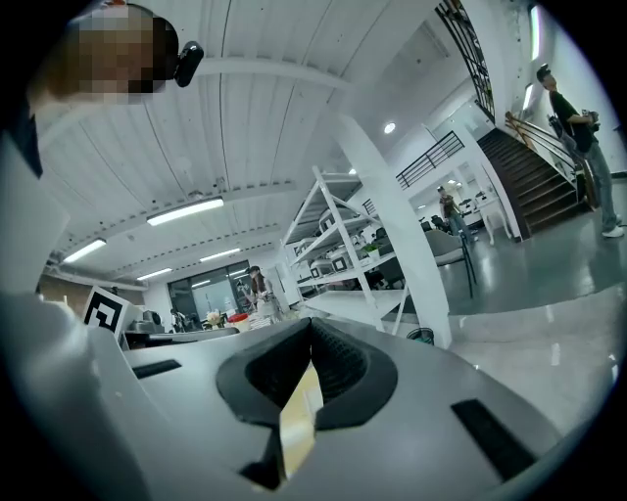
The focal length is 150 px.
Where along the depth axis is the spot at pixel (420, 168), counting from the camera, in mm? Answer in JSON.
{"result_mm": 4906}

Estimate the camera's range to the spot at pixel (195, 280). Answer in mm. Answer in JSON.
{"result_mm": 4439}

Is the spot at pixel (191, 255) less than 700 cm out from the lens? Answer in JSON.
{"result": true}

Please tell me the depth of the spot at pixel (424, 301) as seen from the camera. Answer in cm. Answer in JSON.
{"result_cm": 107.1}

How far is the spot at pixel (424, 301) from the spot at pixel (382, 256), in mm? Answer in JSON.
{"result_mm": 574}

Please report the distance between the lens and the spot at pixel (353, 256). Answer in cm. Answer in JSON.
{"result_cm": 109.8}

